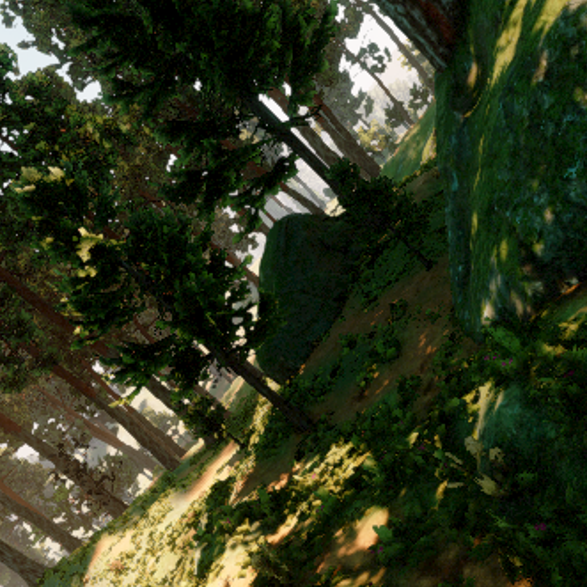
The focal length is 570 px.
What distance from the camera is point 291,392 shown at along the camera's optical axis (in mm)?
16093

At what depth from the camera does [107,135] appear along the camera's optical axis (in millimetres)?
27452

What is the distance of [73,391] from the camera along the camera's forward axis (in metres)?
49.8

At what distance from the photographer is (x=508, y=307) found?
27.5ft

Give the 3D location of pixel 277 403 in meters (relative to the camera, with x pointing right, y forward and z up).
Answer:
(-0.37, 14.27, -2.88)

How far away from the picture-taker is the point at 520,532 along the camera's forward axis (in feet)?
16.2

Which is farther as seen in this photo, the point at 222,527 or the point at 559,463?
the point at 222,527

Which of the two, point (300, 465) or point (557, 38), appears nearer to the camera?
point (557, 38)

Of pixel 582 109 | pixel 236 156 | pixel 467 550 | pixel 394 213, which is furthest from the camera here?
pixel 236 156

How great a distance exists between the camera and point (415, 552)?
6.83 meters

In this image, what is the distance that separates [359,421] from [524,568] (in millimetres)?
7207

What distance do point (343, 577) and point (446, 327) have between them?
19.5ft

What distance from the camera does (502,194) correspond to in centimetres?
869

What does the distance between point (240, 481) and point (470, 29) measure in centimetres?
1184

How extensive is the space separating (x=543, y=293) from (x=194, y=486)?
20506 mm

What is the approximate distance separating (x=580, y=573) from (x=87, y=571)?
25262 millimetres

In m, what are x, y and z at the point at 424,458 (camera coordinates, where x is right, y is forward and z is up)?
(2.10, 8.70, -2.66)

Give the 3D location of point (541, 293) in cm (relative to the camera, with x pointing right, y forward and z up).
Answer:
(340, 761, -4)

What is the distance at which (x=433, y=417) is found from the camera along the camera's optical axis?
9.05 m

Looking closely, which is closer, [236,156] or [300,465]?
[300,465]

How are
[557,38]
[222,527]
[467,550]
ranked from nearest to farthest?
[467,550] < [557,38] < [222,527]

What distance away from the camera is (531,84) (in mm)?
8103

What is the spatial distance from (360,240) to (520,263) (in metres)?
6.62
